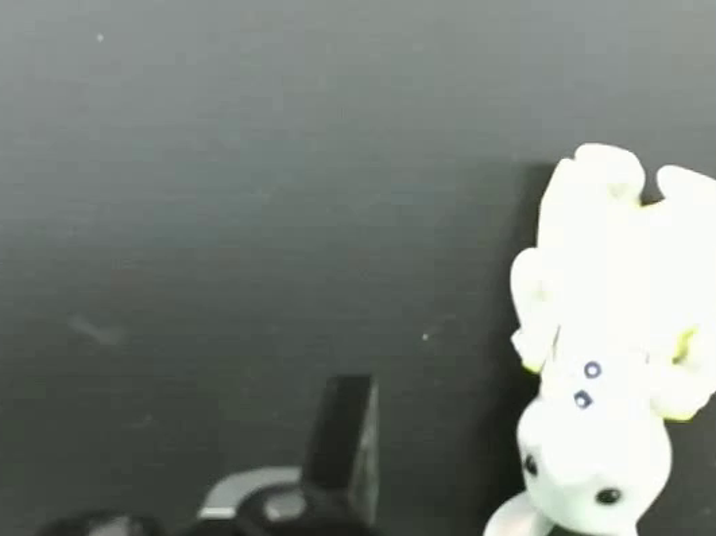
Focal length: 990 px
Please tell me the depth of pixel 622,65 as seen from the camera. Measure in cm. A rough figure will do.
20 centimetres.

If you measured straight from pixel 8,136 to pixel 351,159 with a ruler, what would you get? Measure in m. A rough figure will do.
0.07 metres.

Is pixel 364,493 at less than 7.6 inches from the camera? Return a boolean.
True

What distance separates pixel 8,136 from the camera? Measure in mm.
200 millimetres.

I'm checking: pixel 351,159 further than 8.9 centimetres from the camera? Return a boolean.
True

